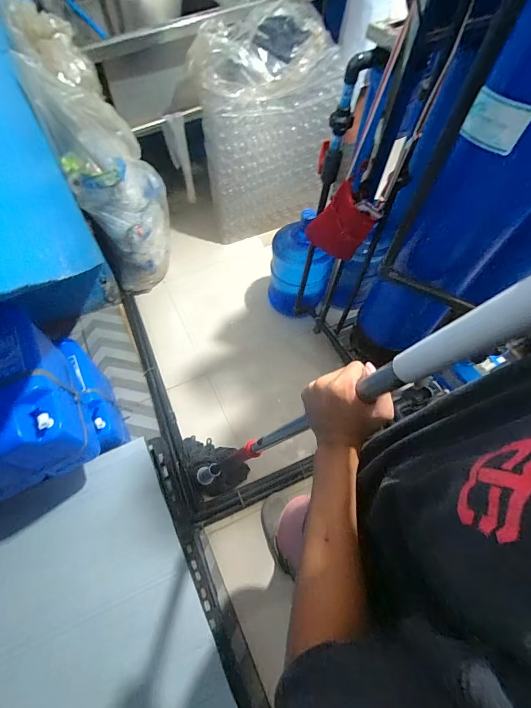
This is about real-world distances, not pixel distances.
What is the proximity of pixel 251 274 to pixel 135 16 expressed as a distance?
4.502ft

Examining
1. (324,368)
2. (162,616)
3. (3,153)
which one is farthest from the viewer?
(324,368)

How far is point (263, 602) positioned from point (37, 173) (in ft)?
5.295

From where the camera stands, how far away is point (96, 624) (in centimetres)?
83.3

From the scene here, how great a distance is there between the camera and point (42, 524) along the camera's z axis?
2.897ft

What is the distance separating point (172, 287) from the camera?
174.0 cm

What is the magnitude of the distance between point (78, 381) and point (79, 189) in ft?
2.380

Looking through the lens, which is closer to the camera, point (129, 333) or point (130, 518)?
point (130, 518)

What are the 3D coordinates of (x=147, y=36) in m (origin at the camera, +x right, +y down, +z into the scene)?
(-0.444, -1.154, 1.209)

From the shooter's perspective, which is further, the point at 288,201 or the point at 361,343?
the point at 288,201

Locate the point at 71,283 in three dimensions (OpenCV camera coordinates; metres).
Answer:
(-0.870, -0.307, 1.394)

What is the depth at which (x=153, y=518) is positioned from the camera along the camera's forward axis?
964 mm

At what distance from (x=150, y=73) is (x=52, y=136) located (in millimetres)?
589

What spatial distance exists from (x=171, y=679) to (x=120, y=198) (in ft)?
5.029

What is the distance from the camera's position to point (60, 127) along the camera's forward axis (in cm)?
103.1

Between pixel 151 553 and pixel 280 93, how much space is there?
1736 mm

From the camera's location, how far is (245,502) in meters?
1.159

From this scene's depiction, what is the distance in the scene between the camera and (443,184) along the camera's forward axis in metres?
0.844

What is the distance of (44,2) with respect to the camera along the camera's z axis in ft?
4.151

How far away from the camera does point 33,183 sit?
3.695 ft

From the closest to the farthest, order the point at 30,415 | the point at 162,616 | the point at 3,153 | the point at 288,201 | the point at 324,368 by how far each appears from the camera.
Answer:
1. the point at 30,415
2. the point at 162,616
3. the point at 3,153
4. the point at 324,368
5. the point at 288,201

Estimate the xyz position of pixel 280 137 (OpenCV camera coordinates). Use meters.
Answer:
(0.047, -0.967, 1.563)

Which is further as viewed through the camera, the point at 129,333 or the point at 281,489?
the point at 129,333
